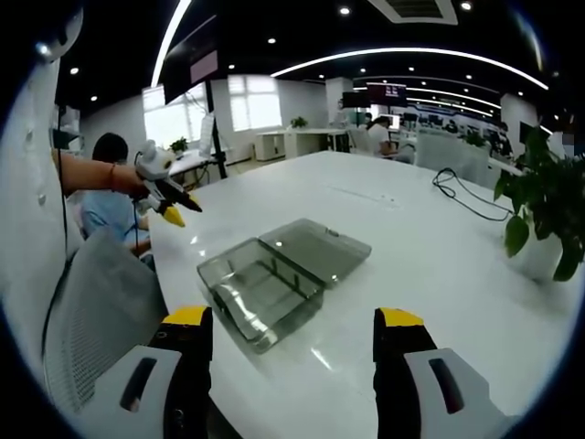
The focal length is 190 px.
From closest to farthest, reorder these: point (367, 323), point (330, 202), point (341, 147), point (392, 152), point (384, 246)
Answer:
1. point (367, 323)
2. point (384, 246)
3. point (330, 202)
4. point (392, 152)
5. point (341, 147)

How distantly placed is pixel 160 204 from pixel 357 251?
37.4 centimetres

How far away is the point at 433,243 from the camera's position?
325 mm

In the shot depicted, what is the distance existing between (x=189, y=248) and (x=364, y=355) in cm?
39.7

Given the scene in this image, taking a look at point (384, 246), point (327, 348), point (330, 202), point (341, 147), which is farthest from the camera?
point (341, 147)

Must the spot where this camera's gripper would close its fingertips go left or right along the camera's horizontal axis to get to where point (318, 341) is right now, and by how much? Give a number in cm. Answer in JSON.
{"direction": "right", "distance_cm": 2.6}

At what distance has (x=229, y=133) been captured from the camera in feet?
15.152

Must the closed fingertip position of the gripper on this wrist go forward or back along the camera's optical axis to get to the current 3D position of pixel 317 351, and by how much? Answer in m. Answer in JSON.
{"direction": "forward", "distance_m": 0.062}

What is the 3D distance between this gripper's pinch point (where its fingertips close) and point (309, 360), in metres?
0.107

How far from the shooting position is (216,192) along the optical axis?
28.17 inches

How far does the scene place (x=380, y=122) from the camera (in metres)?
1.929

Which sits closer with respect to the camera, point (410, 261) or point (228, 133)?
point (410, 261)

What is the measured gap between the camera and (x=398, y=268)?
287 mm

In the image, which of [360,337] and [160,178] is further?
[160,178]

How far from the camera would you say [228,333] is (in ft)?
0.702

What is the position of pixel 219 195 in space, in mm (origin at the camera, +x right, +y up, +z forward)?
(-273, 107, 679)

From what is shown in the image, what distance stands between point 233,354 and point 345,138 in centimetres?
458.7

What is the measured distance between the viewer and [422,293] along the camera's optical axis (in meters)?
0.231

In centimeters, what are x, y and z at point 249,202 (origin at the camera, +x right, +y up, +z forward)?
(-13.3, 6.6, 58.7)

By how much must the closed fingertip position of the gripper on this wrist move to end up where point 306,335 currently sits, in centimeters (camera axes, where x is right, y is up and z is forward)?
(1.3, -7.4, 8.3)

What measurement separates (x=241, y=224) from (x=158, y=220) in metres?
0.341

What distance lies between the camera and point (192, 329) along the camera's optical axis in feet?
0.232

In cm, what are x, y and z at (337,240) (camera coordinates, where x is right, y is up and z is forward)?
(7.8, -3.0, 33.2)

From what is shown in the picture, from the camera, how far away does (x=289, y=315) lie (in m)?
0.192

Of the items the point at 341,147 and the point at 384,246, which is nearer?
the point at 384,246

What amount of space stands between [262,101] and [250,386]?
19.964 feet

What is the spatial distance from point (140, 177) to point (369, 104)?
3.790m
